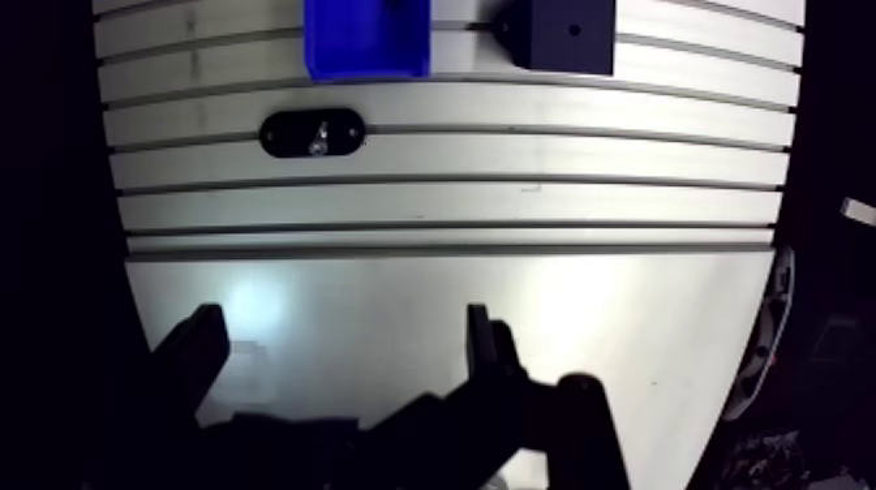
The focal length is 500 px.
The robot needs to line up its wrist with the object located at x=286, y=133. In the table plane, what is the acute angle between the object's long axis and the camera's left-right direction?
1 degree.
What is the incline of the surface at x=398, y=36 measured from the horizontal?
5 degrees.
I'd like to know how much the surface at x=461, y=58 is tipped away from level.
0 degrees.
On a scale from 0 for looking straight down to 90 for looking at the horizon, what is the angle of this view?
22 degrees.
